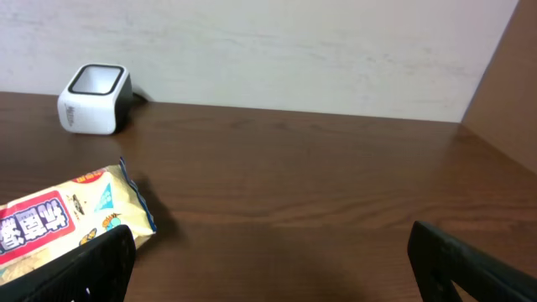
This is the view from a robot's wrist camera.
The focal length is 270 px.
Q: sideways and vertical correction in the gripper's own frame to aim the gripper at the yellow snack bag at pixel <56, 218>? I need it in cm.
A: You'd move 17.9 cm left and 7.7 cm down.
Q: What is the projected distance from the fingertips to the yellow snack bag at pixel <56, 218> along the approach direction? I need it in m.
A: Around 0.111 m to go.
